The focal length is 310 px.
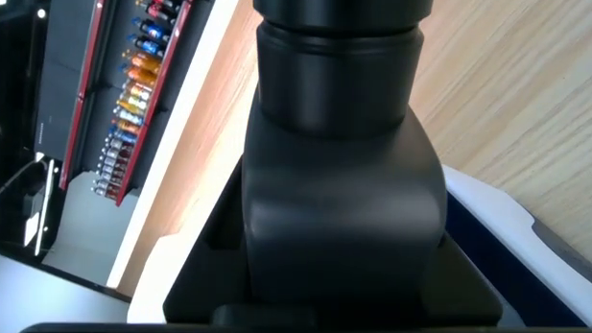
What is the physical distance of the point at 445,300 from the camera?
2.73 inches

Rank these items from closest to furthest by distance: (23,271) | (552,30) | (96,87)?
(552,30) < (23,271) < (96,87)

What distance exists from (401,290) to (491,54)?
22.3cm

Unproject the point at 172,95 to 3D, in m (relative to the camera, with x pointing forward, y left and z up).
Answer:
(1.979, 0.781, 0.449)

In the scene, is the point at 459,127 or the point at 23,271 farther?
the point at 23,271

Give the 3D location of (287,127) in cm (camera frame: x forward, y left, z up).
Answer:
(6.7, 0.2, 0.8)

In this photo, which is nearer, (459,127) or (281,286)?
(281,286)

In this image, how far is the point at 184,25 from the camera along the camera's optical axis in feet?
5.425

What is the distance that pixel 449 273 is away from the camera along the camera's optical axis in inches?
2.96

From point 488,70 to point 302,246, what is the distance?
226 mm

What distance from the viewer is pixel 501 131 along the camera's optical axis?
19.6 centimetres

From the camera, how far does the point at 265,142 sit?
0.065 meters

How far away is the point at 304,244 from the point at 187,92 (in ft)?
1.037

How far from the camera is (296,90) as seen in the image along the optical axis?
0.062 m

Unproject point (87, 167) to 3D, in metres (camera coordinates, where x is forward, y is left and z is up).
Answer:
(2.252, 1.507, -0.007)

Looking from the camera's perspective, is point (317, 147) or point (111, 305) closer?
point (317, 147)

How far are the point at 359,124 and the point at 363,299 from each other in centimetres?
3.8

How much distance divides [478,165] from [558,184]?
49mm

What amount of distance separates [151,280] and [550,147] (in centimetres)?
41.3

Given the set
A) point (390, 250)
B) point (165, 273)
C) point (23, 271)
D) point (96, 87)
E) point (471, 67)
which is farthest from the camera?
point (96, 87)

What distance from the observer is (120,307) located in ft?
1.871

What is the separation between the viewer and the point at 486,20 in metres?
0.244

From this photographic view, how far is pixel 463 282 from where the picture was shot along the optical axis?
7.4 centimetres
